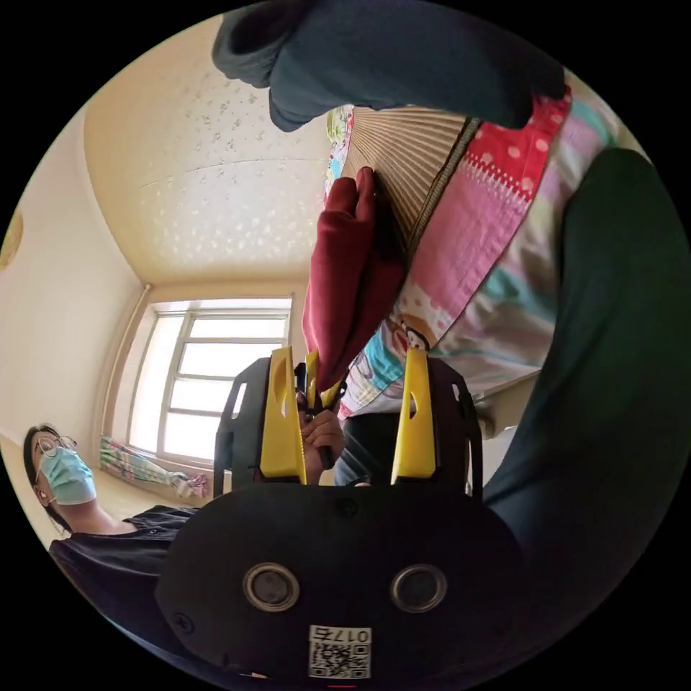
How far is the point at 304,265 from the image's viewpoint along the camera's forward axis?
2.30m

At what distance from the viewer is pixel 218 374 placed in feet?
7.01

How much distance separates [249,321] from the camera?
2.49 metres

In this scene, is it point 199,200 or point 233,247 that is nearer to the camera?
point 199,200

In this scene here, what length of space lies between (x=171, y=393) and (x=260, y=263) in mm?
1991

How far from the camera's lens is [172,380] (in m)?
2.01

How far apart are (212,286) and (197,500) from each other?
103.00 inches

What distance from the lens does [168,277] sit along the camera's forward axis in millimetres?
2156

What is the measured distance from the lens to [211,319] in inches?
96.08

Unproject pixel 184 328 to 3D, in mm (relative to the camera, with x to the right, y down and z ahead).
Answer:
(-2216, -324, 2278)

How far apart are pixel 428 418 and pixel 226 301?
283.9 centimetres

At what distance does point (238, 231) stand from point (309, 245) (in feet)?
2.68

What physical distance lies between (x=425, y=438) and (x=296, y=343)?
7.031ft

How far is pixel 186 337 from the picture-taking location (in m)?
2.27

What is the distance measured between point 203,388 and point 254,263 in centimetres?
163.1

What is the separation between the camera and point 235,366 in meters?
2.20

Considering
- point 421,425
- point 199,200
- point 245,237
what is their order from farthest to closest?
point 245,237 → point 199,200 → point 421,425

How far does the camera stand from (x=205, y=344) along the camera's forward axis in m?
2.28

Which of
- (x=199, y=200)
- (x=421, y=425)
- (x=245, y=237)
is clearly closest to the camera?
(x=421, y=425)

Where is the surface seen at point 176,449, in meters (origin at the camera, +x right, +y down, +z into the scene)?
(-1.987, 1.156, 1.730)

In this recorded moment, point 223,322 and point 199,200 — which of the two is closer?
point 199,200

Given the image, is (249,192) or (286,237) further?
(286,237)

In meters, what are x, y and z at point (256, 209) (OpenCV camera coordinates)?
(-0.858, -1.399, 1.579)
